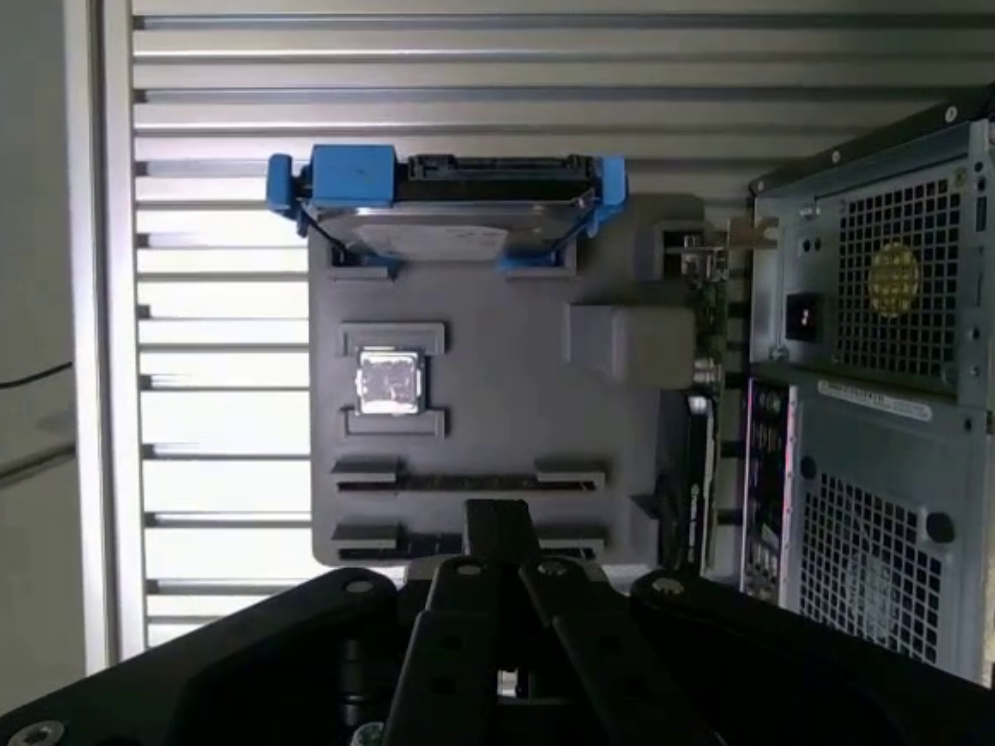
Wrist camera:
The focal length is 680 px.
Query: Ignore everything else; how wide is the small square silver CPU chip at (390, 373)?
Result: 3.5 centimeters
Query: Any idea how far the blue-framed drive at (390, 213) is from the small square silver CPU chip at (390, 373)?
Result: 14.6 centimeters
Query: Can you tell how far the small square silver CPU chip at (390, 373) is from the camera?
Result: 35.7 centimeters
